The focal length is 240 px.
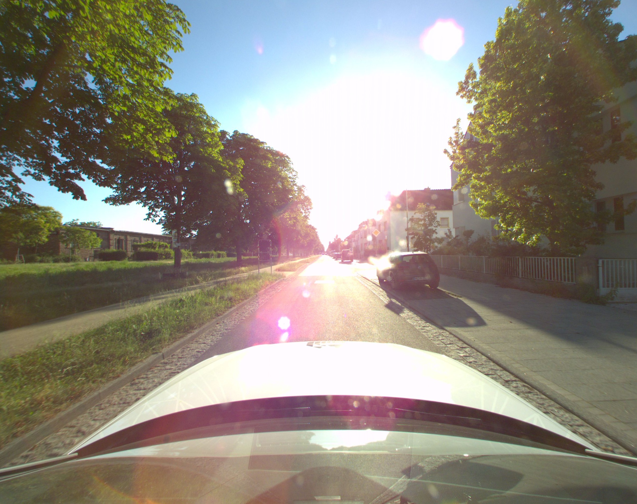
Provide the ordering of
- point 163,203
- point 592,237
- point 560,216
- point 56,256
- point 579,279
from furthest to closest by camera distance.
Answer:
point 56,256 → point 163,203 → point 560,216 → point 592,237 → point 579,279

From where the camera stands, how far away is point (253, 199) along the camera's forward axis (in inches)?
821

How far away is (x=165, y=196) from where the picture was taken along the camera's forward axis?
1269 cm

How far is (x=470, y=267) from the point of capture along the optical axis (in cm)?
1151

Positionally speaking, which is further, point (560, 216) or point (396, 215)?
point (396, 215)

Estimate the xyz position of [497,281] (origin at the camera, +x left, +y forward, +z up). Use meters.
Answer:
(-6.90, 9.41, -1.20)

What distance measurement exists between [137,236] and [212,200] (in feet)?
183

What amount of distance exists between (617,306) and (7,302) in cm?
1434

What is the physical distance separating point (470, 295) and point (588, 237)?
4.32 meters

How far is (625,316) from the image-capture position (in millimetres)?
4870

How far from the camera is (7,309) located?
5.09 m

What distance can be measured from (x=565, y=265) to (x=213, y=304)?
9.79 m

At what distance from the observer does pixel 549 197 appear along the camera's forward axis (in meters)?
6.49

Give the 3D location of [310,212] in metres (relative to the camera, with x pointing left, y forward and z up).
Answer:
(1.69, 30.89, 4.83)

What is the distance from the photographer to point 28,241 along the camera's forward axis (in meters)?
35.0

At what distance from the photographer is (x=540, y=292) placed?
24.3ft

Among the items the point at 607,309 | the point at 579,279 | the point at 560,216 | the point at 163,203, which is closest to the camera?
the point at 607,309

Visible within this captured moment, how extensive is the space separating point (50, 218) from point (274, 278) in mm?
47605

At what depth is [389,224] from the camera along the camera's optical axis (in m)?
36.4

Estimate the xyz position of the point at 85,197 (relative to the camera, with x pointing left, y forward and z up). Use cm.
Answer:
(746, 748, 164)

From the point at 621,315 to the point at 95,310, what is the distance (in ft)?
38.1

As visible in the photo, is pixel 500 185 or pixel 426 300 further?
pixel 500 185

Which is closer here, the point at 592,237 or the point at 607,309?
the point at 607,309
